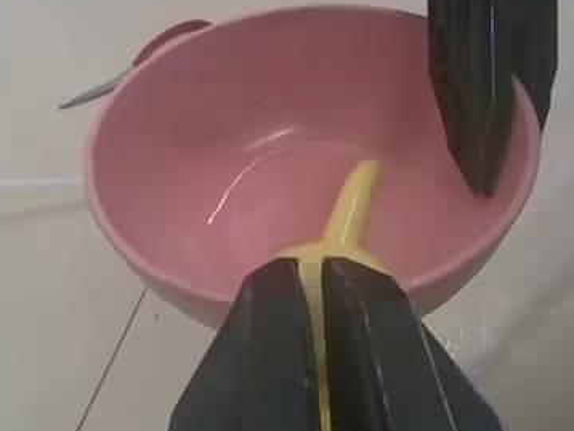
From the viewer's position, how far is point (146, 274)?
140 mm

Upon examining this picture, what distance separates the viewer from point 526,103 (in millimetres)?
167

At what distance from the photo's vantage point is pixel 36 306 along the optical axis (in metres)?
0.363

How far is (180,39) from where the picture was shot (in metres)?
0.209

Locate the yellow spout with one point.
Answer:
(351, 196)

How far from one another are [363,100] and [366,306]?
156 mm

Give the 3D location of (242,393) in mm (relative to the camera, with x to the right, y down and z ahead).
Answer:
(-5, 18, 64)

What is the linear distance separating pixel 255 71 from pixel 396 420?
177 millimetres

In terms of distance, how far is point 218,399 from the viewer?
6.5 cm

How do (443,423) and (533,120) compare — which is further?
(533,120)

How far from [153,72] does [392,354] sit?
0.515 feet

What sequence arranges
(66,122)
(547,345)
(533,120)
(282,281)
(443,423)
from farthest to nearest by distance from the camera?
(66,122) → (547,345) → (533,120) → (282,281) → (443,423)

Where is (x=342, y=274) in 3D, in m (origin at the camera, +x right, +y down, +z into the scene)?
(0.007, 0.008, 0.085)

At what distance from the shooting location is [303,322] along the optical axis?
0.243 ft

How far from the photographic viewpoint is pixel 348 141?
0.224 meters

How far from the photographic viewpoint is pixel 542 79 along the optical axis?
0.178 meters

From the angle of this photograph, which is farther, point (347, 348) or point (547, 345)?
point (547, 345)
